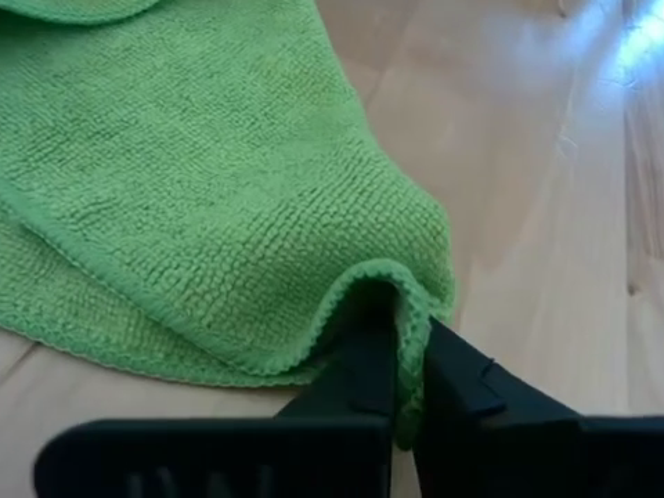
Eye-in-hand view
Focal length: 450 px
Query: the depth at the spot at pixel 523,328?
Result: Around 4.3 inches.
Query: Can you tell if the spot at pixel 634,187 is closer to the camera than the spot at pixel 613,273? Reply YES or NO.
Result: NO.
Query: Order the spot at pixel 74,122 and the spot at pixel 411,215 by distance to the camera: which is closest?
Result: The spot at pixel 411,215.
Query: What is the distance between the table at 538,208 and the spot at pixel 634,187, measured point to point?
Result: Around 1.6 inches.
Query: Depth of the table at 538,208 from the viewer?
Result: Around 5.2 inches.
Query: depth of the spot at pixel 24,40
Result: Around 5.3 inches.
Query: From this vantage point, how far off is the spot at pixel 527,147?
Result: Around 5.7 inches.
